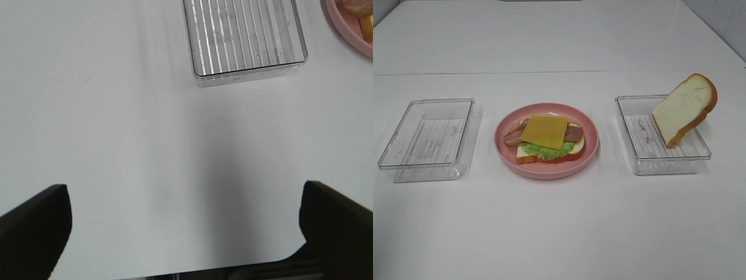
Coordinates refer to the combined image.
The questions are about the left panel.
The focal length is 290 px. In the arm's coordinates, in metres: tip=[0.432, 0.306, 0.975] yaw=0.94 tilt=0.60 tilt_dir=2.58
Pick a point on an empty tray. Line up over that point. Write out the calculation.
Empty tray: at (245, 41)
Going straight down, the gripper lands at: (190, 198)
Offset right in the picture ≈ 0.075 m
Offset up in the picture ≈ 0.209 m
Picture right, in the arm's axes = (cos(yaw), sin(yaw)) = (cos(0.94), sin(0.94)) = (0.590, 0.808)
Picture up, in the arm's axes = (-sin(yaw), cos(yaw)) = (-0.808, 0.590)
Move = offset right × picture right + offset up × picture up = 0.075 × (0.590, 0.808) + 0.209 × (-0.808, 0.590) = (-0.125, 0.184) m
New position = tip + move = (0.432, 0.306) + (-0.125, 0.184) = (0.307, 0.490) m
Distance to move = √((-0.125)² + 0.184²) = 0.222 m
Lined up before moving (within 0.02 m)? 0.222 ≥ 0.02, so no
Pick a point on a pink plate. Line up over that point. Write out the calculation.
Pink plate: at (349, 24)
Going straight down, the gripper lands at: (190, 198)
Offset right in the picture ≈ 0.212 m
Offset up in the picture ≈ 0.228 m
Picture right, in the arm's axes = (cos(yaw), sin(yaw)) = (cos(0.94), sin(0.94)) = (0.590, 0.808)
Picture up, in the arm's axes = (-sin(yaw), cos(yaw)) = (-0.808, 0.590)
Move = offset right × picture right + offset up × picture up = 0.212 × (0.590, 0.808) + 0.228 × (-0.808, 0.590) = (-0.059, 0.306) m
New position = tip + move = (0.432, 0.306) + (-0.059, 0.306) = (0.373, 0.612) m
Distance to move = √((-0.059)² + 0.306²) = 0.312 m
Lined up before moving (within 0.02 m)? 0.312 ≥ 0.02, so no
